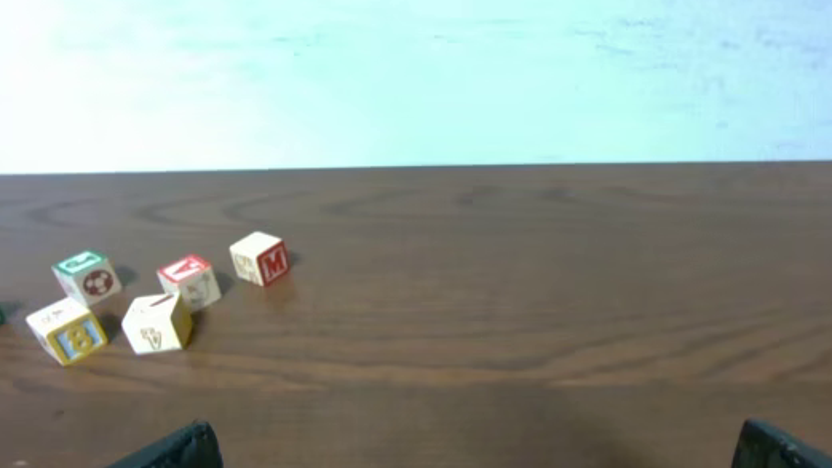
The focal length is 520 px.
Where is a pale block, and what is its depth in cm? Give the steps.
Location: (158, 317)
Edge pixels: (153, 296), (160, 350)
Size in pixels = √((160 − 153)² + (350 − 296)²) = 54 px
Physical size ≈ 3.7 cm
Distance = focal length × physical size ÷ size in pixels = 520 × 3.7 ÷ 54 = 35.6 cm
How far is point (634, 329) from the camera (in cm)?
36.4
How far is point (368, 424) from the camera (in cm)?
30.1
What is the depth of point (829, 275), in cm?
41.4
